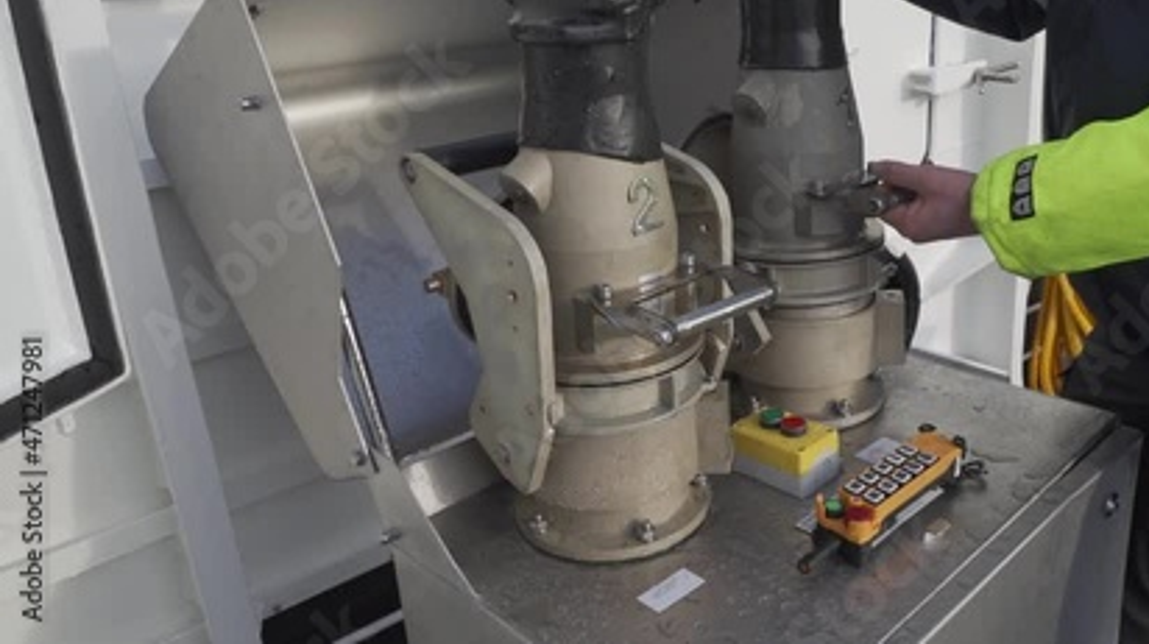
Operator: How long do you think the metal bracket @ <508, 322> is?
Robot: About 29.1 centimeters.
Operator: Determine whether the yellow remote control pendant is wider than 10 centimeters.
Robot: No.
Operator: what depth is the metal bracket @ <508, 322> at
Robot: About 111.7 centimeters.
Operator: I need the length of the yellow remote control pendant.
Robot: About 18.7 centimeters.
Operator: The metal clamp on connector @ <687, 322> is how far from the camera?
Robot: About 109.5 centimeters.
